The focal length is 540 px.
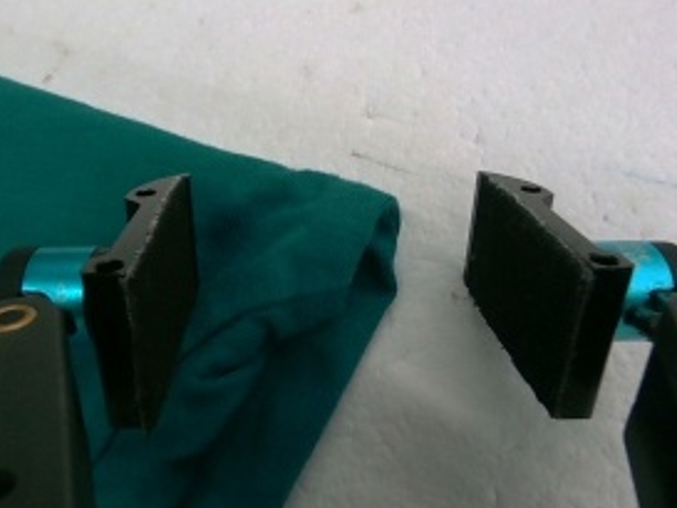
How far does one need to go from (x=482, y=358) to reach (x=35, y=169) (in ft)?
0.343

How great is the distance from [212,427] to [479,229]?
5.6 centimetres

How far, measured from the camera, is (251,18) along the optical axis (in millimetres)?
143

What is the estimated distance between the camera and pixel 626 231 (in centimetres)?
11.0

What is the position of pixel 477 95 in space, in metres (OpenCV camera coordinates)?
(0.031, -0.036, 0.126)

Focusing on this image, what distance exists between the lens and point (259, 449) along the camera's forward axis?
89mm

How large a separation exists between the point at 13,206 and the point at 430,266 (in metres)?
0.092

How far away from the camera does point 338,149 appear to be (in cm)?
12.5

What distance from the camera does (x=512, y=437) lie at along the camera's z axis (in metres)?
0.100

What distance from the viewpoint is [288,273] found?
97mm

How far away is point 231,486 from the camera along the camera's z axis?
87mm

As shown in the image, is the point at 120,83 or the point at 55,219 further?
the point at 120,83

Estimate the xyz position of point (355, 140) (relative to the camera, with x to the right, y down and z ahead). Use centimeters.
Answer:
(0.4, -2.6, 12.5)

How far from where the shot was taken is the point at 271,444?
0.089m

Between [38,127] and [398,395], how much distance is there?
103 millimetres

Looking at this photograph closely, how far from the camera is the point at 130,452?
0.089 m

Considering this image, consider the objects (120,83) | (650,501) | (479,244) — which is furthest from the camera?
(120,83)

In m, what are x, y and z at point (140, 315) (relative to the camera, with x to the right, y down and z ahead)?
(-0.027, 0.008, 0.071)

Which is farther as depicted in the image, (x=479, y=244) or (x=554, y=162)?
(x=554, y=162)

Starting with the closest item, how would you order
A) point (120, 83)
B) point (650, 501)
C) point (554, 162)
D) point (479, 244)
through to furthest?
point (650, 501) < point (479, 244) < point (554, 162) < point (120, 83)

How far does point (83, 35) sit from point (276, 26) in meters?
0.059

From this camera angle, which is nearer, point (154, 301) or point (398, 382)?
point (154, 301)

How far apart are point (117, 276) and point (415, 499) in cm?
6.6
